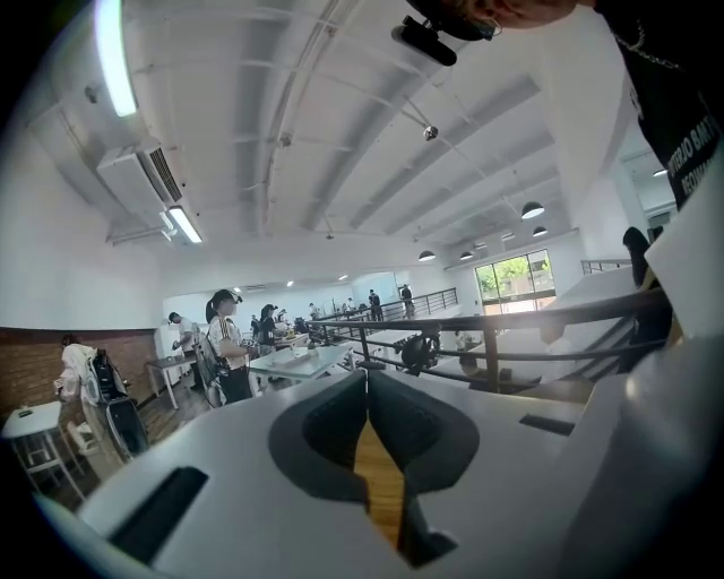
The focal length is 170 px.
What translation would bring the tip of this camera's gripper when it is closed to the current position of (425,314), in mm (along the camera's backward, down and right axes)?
(-6122, 910, 2345)

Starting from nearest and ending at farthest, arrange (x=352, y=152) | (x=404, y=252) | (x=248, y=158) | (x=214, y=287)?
(x=248, y=158) < (x=352, y=152) < (x=214, y=287) < (x=404, y=252)

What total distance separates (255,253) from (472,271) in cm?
737.9

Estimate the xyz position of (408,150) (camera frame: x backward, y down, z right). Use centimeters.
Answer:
(-237.5, -234.4, 76.2)

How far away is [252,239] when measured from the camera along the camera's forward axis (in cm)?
353.0

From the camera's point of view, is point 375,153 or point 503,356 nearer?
point 503,356

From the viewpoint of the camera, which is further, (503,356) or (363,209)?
(363,209)

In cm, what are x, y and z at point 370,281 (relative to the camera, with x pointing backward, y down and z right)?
(-567.2, -28.6, 22.5)

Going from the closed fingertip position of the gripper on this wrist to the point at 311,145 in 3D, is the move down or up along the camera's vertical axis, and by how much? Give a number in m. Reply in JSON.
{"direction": "up", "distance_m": 2.012}

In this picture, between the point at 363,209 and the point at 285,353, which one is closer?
the point at 285,353

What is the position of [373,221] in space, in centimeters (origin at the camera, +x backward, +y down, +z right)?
(-466.3, -195.2, 28.8)

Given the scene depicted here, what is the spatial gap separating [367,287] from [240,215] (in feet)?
13.28

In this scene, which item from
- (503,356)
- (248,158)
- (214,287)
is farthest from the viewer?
(214,287)

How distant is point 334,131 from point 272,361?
2.86 metres

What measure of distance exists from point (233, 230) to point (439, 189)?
188.36 inches

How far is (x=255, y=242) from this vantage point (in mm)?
3562

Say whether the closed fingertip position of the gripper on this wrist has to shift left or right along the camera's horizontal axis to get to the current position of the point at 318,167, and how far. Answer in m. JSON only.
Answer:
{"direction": "left", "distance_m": 0.727}

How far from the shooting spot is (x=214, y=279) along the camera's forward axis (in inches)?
120.90

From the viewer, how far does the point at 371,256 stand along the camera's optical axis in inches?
199.11

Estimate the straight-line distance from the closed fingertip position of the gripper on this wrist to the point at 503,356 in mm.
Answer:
971

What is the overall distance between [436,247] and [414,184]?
385.3cm

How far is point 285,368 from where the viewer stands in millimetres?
1405

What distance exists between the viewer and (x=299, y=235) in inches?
161.30

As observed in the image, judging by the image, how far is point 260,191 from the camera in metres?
2.26

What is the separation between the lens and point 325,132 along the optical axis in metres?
1.72

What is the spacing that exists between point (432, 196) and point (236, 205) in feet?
14.10

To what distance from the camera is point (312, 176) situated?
2.51 meters
